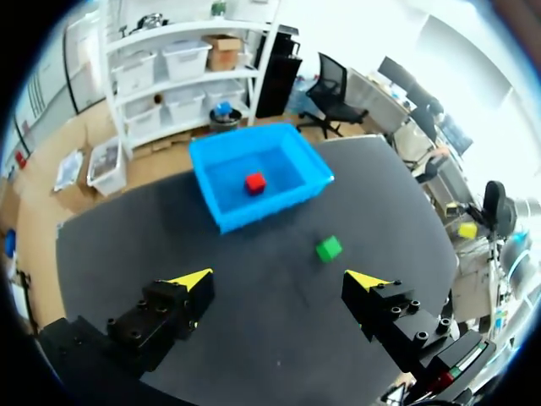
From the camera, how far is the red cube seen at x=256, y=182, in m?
Somewhere near 0.322 m.
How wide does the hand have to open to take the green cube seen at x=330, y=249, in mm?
It measures about 45 mm.
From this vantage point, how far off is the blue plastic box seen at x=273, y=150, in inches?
Estimated at 16.3 in.
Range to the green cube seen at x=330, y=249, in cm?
29.9 cm or so.
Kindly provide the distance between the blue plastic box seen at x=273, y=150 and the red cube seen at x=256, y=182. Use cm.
Looks like 13.3 cm.
